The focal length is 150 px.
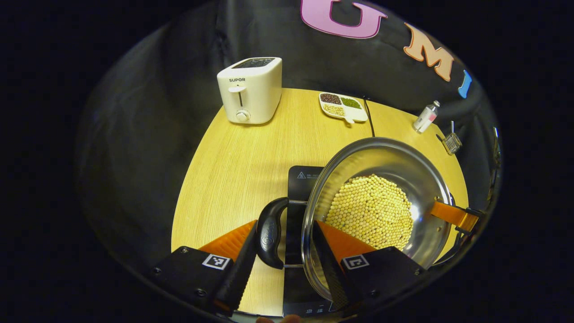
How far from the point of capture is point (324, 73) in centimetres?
40.9

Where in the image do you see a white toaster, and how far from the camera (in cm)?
(251, 89), 25.3 cm

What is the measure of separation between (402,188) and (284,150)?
25.9cm

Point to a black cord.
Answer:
(369, 119)

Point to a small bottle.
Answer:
(426, 116)

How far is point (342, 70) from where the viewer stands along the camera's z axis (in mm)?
380

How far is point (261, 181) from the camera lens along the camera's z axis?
0.271m

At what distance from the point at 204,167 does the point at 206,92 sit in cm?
26.2

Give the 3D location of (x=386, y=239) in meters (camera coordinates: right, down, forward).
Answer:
(0.149, 0.128, 0.147)

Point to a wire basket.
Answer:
(451, 143)

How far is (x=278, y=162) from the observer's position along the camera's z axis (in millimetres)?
298

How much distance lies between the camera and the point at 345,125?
38.2cm

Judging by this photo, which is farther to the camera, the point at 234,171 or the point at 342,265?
the point at 234,171

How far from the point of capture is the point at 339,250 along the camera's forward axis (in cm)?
8.1

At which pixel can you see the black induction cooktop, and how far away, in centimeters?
(299, 177), 22.6 centimeters

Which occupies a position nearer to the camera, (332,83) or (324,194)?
(324,194)

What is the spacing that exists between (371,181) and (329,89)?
18.09 inches

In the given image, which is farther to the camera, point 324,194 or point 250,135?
point 250,135

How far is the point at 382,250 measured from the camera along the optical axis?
2.47 inches

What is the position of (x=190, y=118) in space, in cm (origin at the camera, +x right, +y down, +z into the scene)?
(-24.7, -13.1, 29.0)

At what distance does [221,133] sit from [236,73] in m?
0.178

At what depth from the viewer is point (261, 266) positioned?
17.5 cm
